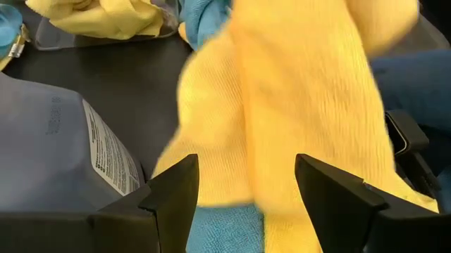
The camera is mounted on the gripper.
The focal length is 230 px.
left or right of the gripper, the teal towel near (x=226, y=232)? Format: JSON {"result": "left"}
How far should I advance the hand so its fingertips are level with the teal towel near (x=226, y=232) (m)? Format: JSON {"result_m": 0.041}
